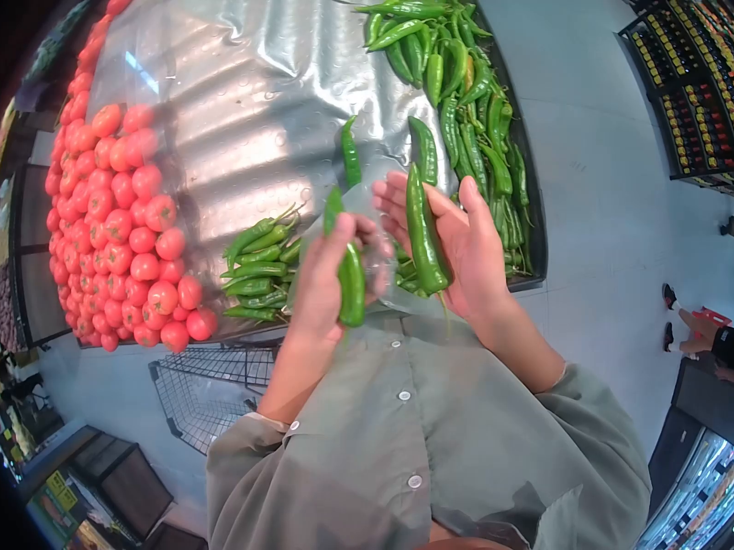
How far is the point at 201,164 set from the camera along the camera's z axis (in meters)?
0.44

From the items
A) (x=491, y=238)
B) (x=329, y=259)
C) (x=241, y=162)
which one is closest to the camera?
(x=491, y=238)

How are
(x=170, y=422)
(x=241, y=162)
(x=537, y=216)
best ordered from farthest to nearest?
1. (x=170, y=422)
2. (x=537, y=216)
3. (x=241, y=162)

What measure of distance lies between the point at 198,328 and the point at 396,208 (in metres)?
0.52

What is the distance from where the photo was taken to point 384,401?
0.859ft

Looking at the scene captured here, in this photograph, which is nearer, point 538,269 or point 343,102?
point 343,102

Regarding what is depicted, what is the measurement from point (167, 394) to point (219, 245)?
0.89 m

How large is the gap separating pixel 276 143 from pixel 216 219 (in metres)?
0.20

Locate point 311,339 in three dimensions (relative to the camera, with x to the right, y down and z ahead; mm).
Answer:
(-54, 61, 263)

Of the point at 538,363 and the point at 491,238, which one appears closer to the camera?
the point at 491,238

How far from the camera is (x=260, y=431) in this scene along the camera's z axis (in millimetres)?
300

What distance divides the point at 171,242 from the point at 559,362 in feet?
2.21

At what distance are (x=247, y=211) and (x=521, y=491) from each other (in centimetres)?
56.8

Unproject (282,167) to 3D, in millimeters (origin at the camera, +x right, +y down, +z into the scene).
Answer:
(-150, -187, 456)

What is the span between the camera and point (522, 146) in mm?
493

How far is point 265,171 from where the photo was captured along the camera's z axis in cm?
45.9

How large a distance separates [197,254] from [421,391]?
1.724ft

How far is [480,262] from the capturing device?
0.22m

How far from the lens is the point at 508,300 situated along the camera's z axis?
24.2cm

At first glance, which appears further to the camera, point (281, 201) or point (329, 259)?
point (281, 201)

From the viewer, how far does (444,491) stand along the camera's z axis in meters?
0.16

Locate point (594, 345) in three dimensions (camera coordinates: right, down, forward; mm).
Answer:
(1461, 449, 1357)

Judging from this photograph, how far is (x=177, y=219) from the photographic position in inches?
19.44
